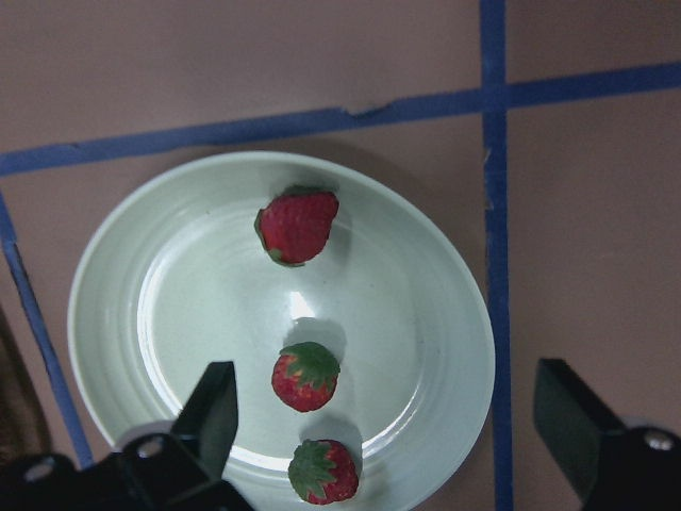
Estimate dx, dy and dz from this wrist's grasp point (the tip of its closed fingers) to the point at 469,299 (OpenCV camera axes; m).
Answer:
(0.041, -0.019, 0.057)

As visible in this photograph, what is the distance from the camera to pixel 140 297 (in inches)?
9.34

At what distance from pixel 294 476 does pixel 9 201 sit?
0.193m

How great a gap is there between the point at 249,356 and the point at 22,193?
5.26 inches

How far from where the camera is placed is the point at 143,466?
0.309ft

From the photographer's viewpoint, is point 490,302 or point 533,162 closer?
point 533,162

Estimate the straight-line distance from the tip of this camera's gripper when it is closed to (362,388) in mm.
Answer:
95

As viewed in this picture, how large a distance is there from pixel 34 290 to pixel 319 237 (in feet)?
0.516

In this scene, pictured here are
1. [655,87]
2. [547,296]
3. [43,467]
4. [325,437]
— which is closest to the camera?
[43,467]

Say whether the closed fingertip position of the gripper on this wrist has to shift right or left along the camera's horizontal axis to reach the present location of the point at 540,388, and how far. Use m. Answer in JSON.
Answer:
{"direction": "right", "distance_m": 0.043}

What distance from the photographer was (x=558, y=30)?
19.5 centimetres

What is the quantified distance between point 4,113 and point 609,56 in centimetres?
26.1

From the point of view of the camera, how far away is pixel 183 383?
25.6cm

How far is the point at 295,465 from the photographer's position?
250mm

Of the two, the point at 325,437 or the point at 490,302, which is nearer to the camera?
the point at 490,302

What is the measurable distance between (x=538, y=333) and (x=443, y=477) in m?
0.083

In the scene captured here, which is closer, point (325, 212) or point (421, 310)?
point (325, 212)

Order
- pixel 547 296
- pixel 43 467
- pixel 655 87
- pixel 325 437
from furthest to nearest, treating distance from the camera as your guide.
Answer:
pixel 325 437 → pixel 547 296 → pixel 655 87 → pixel 43 467

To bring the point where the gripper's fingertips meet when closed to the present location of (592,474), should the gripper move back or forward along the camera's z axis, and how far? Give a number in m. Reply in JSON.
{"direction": "back", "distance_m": 0.051}

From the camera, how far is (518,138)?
21.0 cm

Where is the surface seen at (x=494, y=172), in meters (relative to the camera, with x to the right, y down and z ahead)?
(0.063, -0.035, 0.216)

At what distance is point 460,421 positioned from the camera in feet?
0.778

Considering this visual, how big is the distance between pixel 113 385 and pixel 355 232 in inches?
5.77

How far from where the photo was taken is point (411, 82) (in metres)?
0.206

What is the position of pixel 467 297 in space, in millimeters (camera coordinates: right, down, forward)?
(51, 19, 216)

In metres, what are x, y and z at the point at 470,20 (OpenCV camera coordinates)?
(0.048, -0.092, 0.196)

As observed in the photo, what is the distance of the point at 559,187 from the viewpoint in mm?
216
